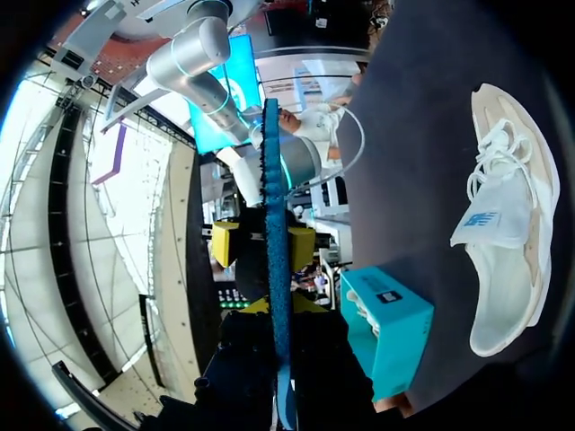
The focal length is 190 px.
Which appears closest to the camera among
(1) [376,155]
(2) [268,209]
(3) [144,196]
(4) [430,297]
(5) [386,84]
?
(2) [268,209]

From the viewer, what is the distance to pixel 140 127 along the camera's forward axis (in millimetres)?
3265

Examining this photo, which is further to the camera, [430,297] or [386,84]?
[386,84]

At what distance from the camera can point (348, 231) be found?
2502mm

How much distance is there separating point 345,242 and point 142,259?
499.2 cm

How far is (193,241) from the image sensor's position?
221.93 inches

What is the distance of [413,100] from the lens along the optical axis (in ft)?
0.874

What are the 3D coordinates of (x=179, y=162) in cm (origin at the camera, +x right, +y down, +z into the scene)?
(-337.9, -183.2, 516.3)

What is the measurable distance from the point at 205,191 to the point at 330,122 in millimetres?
5768

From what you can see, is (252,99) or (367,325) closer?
(367,325)

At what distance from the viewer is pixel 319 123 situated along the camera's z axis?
126.0cm

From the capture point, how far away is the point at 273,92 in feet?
10.330

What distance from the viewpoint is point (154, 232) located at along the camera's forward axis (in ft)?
14.673

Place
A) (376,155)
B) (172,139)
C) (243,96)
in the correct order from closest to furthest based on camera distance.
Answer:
1. (376,155)
2. (243,96)
3. (172,139)

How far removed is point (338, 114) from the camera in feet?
4.074

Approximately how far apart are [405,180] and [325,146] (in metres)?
1.004

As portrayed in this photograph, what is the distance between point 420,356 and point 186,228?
5991 mm

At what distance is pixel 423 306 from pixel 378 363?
155 mm

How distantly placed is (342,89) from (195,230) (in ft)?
18.929

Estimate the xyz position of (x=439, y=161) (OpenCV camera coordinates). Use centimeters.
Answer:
(28.0, -10.7, 24.9)

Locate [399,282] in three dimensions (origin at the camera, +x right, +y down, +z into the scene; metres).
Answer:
(0.321, 0.177, 0.448)

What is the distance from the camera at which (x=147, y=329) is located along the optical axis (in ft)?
10.912

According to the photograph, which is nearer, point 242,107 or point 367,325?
point 367,325
